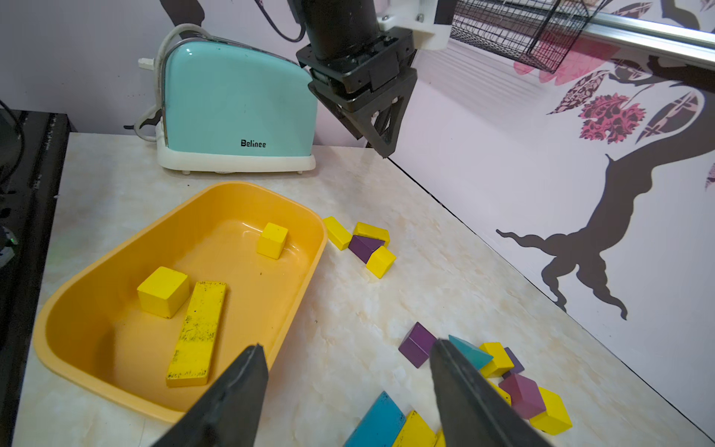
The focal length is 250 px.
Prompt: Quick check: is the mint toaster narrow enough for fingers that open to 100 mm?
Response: no

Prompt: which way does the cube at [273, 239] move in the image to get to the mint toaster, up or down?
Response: up

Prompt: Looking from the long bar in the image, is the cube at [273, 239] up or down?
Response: up

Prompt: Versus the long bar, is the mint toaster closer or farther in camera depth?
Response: farther

